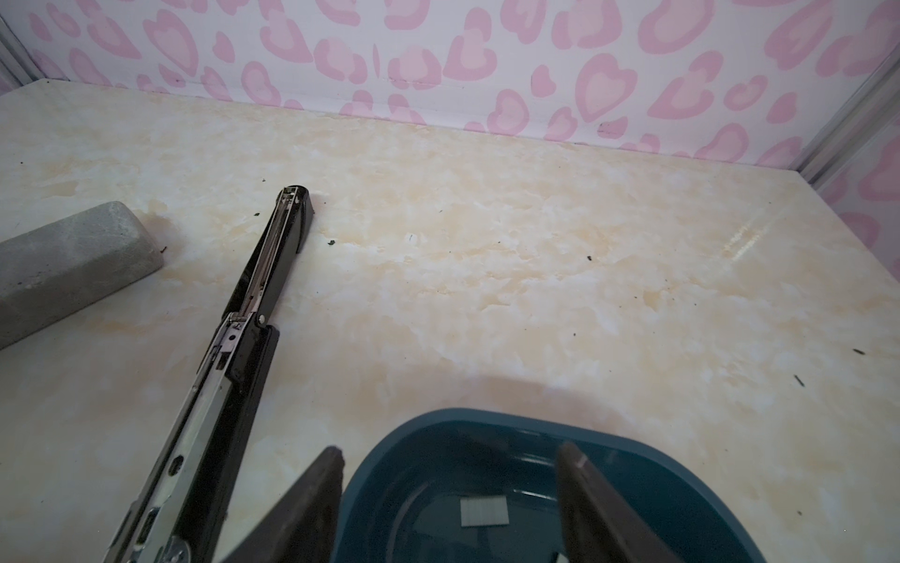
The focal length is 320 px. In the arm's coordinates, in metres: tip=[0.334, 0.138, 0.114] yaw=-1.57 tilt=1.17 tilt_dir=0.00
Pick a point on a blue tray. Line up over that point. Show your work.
Blue tray: at (461, 452)
Where the gripper would land: (441, 511)
Offset right in the image ≈ 0.010 m
Offset up in the image ≈ 0.020 m
Image right, in the arm's axes = (cos(yaw), sin(yaw)) = (cos(-1.57), sin(-1.57)) = (0.001, -1.000)
Image up, in the arm's axes = (-sin(yaw), cos(yaw)) = (1.000, 0.001)
Move = offset right * image right + offset up * image up = 0.010 * (0.001, -1.000) + 0.020 * (1.000, 0.001) = (0.020, -0.010) m
Target = tip + move = (0.334, 0.138) + (0.020, -0.010) = (0.354, 0.128) m
Distance to move = sqrt(0.020^2 + (-0.010)^2) = 0.022 m
Lined up before the move (within 0.02 m)? 0.022 >= 0.02, so no
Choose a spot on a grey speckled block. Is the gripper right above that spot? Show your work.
Grey speckled block: at (82, 256)
Where the gripper would land: (441, 511)
Offset right in the image ≈ -0.268 m
Offset up in the image ≈ 0.144 m
Image right, in the arm's axes = (cos(yaw), sin(yaw)) = (cos(-1.57), sin(-1.57)) = (0.001, -1.000)
Image up, in the arm's axes = (-sin(yaw), cos(yaw)) = (1.000, 0.001)
Move = offset right * image right + offset up * image up = -0.268 * (0.001, -1.000) + 0.144 * (1.000, 0.001) = (0.144, 0.268) m
Target = tip + move = (0.334, 0.138) + (0.144, 0.268) = (0.478, 0.406) m
Distance to move = sqrt(0.144^2 + 0.268^2) = 0.304 m
Lined up (within 0.02 m)? 0.304 >= 0.02, so no
